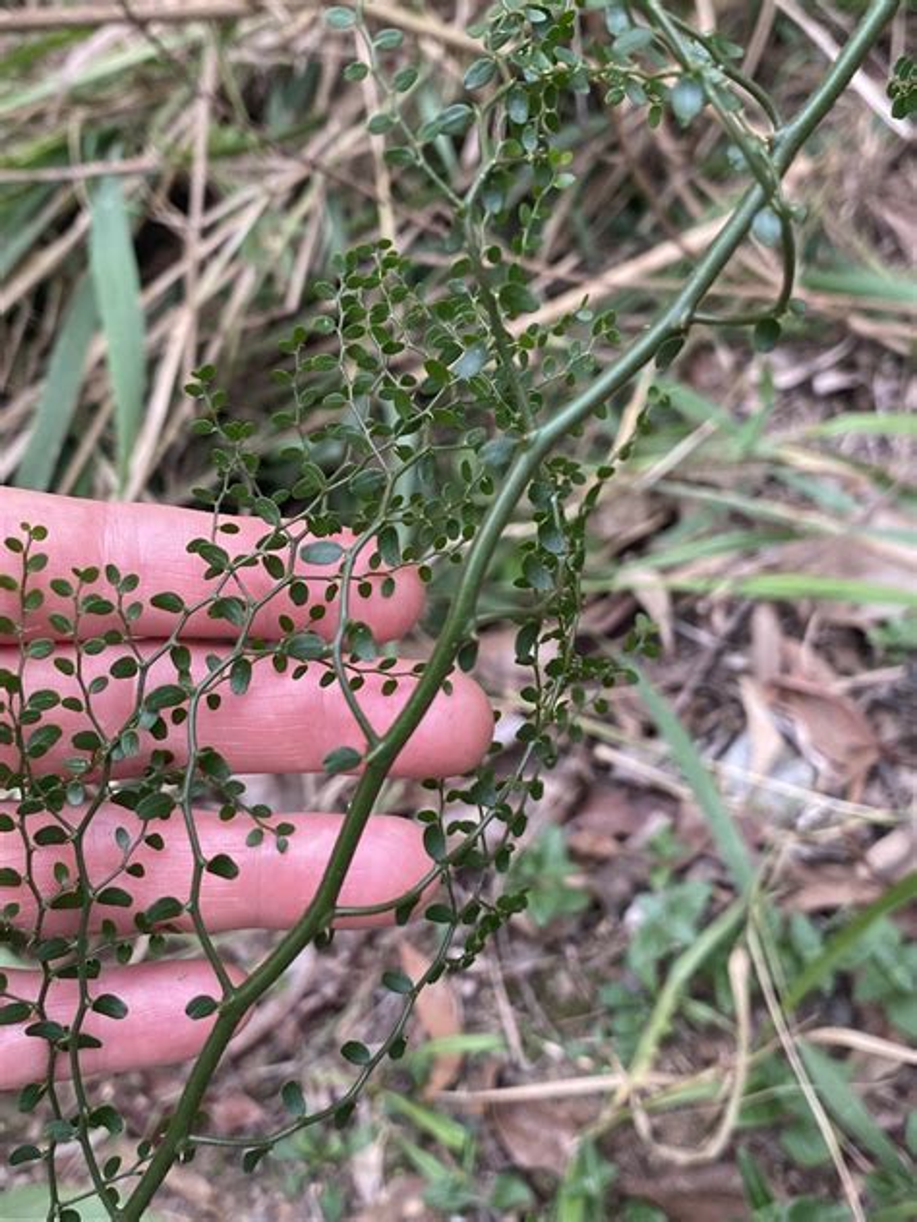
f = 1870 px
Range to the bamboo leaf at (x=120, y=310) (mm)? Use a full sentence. The distance between the lens and the bamboo leaf at (x=120, y=310) is 448mm.
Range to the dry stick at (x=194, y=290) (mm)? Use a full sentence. The distance between the lens and the dry stick at (x=194, y=290) is 464mm.
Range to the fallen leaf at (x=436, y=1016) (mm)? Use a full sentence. The distance between the lens and the fallen leaf at (x=436, y=1016) is 400mm.
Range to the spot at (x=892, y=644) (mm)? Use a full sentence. The distance between the lens and the spot at (x=892, y=644) is 413mm.
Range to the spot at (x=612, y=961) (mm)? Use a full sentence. The distance between the lens and the spot at (x=612, y=961) is 399mm.
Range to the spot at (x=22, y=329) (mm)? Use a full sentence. The distance between the lens and the spot at (x=22, y=329) is 478mm.
